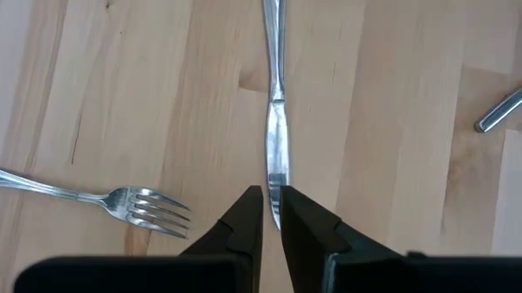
Which way would a fan aimed from the silverware at pixel column 278, row 176 at the fork at pixel column 130, row 202 push the air, right or left as seen by the camera? Answer in JSON.
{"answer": "left"}
To centre the fork at pixel column 130, row 202, which direction would be productive to pan, right or left? Answer in JSON.
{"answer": "left"}
